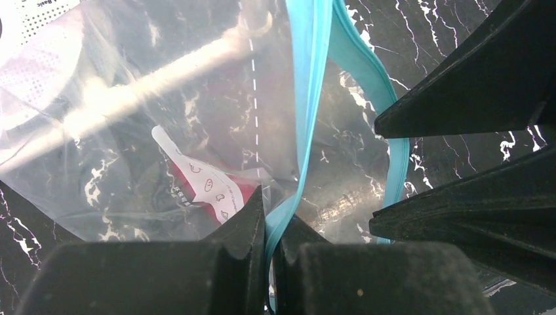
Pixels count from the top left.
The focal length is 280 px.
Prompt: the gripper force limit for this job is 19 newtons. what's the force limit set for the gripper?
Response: 19 newtons

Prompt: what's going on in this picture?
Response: a black gripper is at the opening of a clear plastic bag with a blue rim, with a red and white item showing inside, over a black surface with white veins.

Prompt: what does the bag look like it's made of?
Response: it looks like thin, see-through plastic.

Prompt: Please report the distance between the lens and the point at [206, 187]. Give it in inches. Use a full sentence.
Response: From the viewpoint of this photo, the point at [206, 187] is 12.6 in away.

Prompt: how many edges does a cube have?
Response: twelve edges

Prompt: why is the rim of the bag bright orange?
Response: it's not orange, it's light blue

